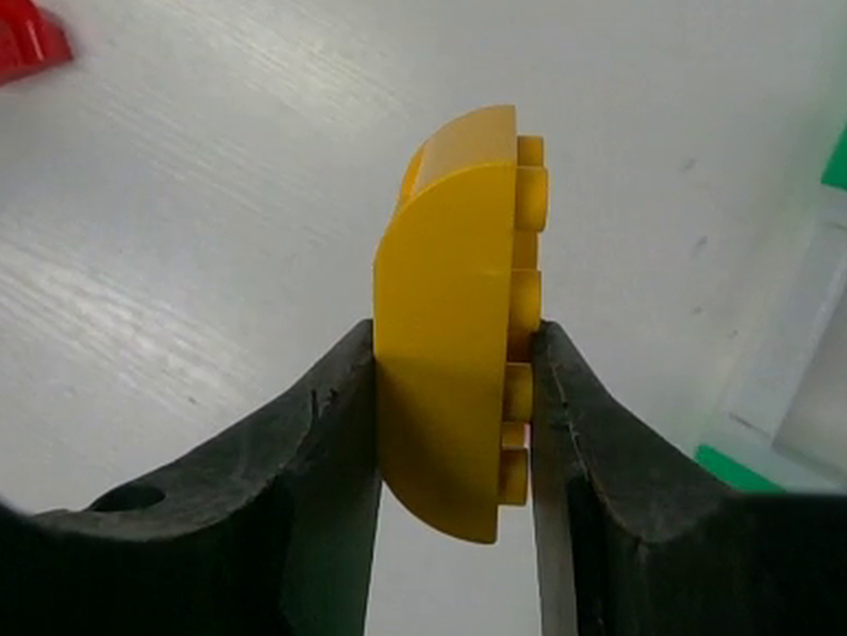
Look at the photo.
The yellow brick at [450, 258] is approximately 2.4cm in width.
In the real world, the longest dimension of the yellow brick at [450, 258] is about 6.7cm.
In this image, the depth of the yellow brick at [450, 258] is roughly 12.3cm.
